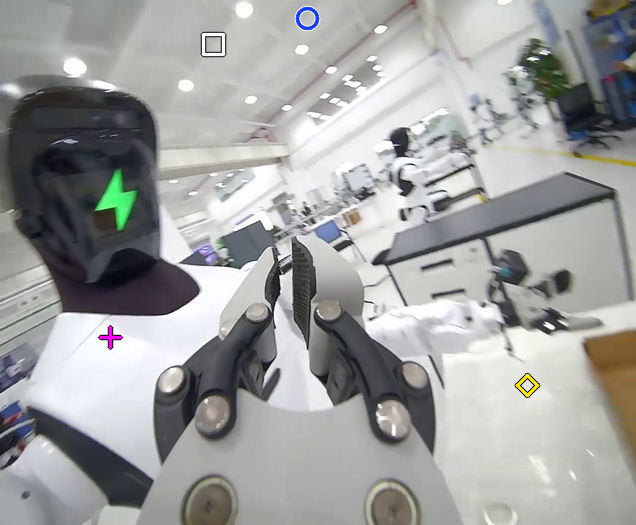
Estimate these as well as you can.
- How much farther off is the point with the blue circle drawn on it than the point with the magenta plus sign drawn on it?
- Approx. 3.54 metres
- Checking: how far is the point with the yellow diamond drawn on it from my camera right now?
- Approx. 0.47 metres
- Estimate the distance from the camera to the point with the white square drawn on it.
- Approx. 3.45 metres
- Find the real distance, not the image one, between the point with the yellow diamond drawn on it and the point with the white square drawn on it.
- Approx. 4.94 metres
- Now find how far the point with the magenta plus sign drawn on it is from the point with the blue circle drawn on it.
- Approx. 5.42 metres
